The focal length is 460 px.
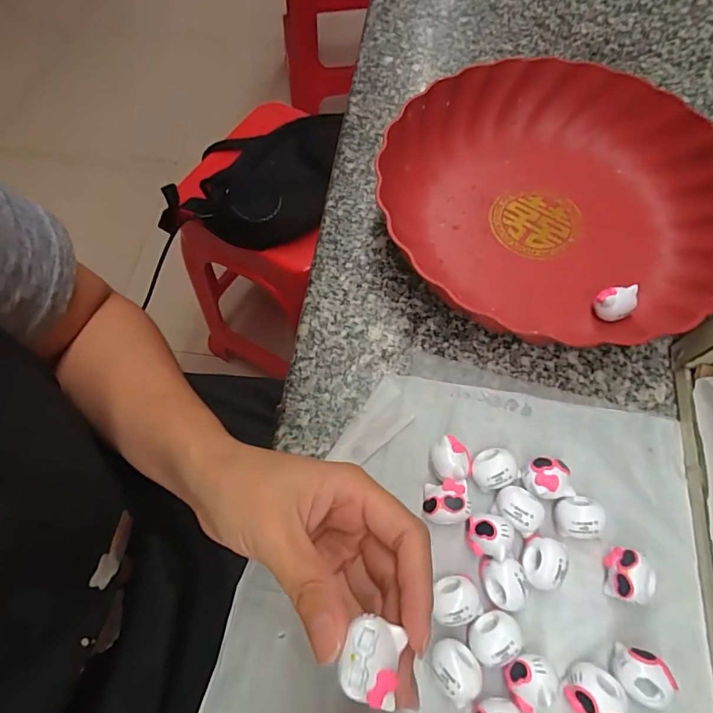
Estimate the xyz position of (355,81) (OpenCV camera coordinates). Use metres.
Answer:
(0.000, -0.257, 0.424)

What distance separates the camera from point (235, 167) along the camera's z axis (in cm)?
64.8

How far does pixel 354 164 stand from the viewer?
38.1 cm

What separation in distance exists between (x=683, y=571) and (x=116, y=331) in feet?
1.190

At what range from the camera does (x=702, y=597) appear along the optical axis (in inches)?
9.54

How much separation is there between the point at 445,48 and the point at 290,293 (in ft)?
1.255

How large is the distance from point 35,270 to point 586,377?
1.095ft

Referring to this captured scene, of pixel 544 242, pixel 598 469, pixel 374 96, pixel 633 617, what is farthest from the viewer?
pixel 374 96

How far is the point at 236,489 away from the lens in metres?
0.198

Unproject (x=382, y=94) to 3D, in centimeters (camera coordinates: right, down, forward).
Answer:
(2.4, -24.2, 41.9)

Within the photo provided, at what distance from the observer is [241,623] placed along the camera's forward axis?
23.8cm

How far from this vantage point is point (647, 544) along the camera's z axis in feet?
0.835

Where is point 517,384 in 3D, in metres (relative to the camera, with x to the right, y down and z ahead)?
(0.103, 0.018, 0.295)

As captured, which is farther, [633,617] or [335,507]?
[633,617]

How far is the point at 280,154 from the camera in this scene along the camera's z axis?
2.120ft

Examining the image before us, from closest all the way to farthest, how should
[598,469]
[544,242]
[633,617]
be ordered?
[633,617] < [598,469] < [544,242]

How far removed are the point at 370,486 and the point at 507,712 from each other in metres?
0.122

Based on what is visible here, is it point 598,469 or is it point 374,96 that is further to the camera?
point 374,96

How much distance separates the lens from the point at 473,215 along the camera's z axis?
35.1 centimetres

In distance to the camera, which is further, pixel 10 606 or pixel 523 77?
pixel 523 77

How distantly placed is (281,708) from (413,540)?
0.119m

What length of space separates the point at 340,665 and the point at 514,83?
1.341 feet

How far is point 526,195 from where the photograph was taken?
355mm
